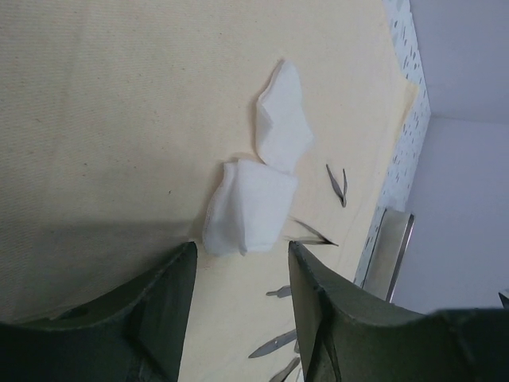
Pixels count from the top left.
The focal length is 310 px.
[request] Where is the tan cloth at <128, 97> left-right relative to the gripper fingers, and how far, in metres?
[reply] 0.036m to the left
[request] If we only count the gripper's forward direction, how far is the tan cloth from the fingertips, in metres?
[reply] 0.013m
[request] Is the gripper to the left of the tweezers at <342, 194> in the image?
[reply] Yes
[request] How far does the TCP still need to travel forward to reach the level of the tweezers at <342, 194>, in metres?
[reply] 0.136m
